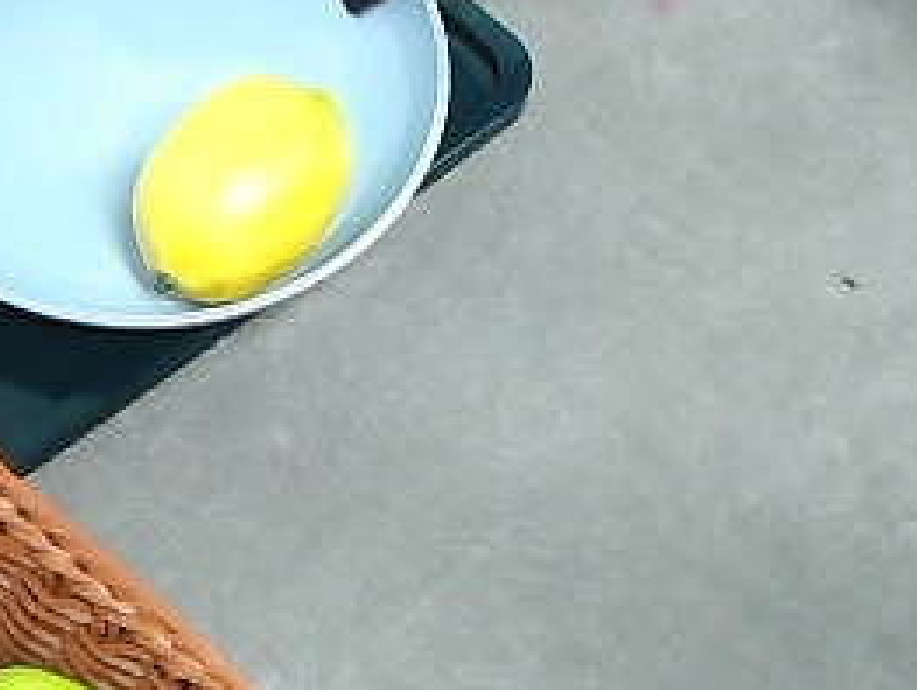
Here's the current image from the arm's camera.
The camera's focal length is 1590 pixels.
**After a quarter turn to the right, which edge would the lemon be closer to, the top or bottom?**
top

**Would the NumPy slice img[:, img.shape[1] // 2:] include the part of the plate near (x=33, y=40)?**
no

**Dragging the lemon to the right in the image: toward the centre or away from the centre?**
toward the centre

